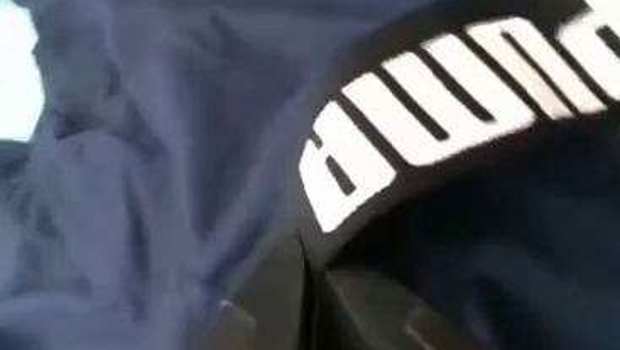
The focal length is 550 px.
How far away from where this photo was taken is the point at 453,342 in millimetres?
64

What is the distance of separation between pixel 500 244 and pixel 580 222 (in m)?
0.016

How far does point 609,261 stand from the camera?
0.117 meters

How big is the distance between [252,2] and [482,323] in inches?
4.83

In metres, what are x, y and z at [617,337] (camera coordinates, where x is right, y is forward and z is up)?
(0.061, 0.115, -0.032)

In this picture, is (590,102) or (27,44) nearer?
(590,102)

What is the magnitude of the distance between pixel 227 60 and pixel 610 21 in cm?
11.5

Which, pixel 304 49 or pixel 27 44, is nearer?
pixel 304 49

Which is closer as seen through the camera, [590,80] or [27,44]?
[590,80]

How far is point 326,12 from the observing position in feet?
0.543

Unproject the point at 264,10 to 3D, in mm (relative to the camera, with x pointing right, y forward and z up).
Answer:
(-15, 181, 54)

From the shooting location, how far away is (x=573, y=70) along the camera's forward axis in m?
0.119

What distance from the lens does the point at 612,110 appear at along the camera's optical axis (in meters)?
0.116

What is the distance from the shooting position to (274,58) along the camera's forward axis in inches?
7.01

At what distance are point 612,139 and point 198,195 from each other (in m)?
0.122

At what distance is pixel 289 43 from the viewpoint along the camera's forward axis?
6.86 inches

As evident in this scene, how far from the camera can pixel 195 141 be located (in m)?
0.189

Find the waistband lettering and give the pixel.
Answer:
(502, 76)
